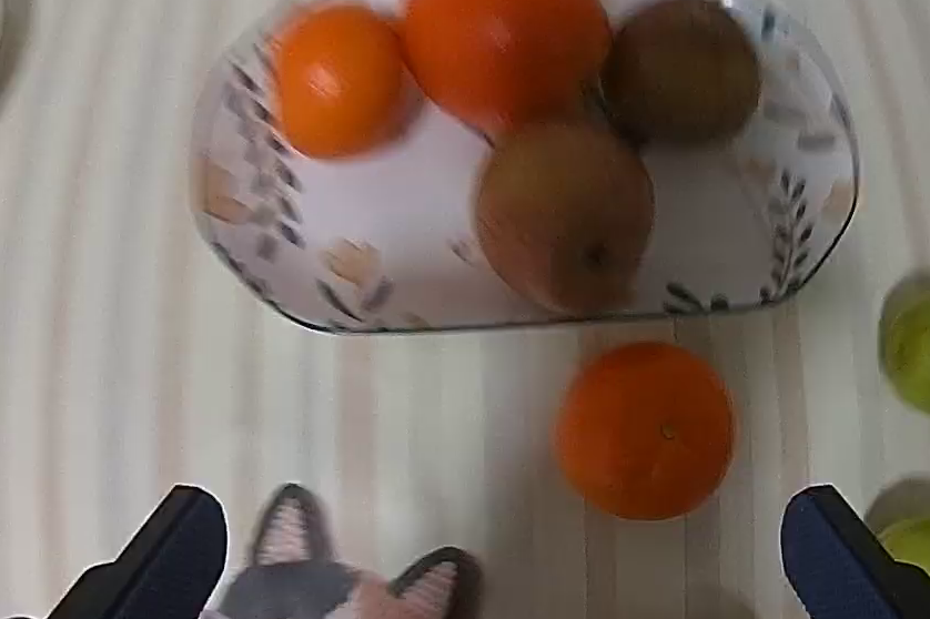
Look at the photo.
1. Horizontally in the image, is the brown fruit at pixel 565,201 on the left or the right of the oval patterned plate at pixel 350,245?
right
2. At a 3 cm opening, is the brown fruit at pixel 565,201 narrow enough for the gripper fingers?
no
